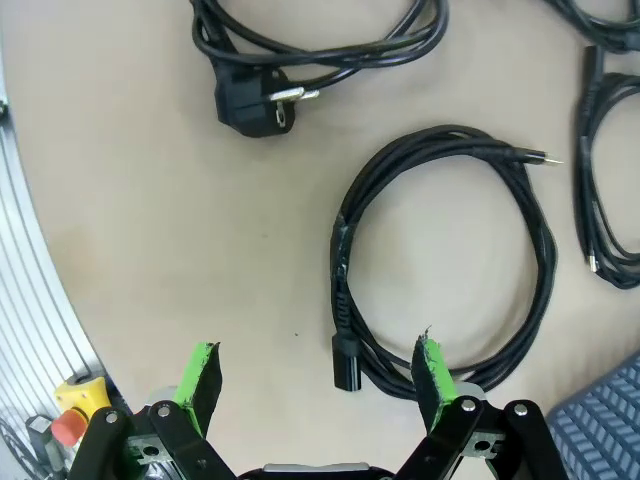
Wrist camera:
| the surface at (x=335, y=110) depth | 200 millimeters. |
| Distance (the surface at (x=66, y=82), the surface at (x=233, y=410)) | 266 millimeters. |
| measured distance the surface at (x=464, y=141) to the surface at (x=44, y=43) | 309 millimeters. |
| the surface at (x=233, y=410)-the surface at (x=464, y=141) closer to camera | The surface at (x=464, y=141). |
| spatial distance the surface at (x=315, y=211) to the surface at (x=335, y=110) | 60 millimeters. |
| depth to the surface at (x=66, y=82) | 193 millimeters. |
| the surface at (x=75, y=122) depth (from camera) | 199 millimeters. |
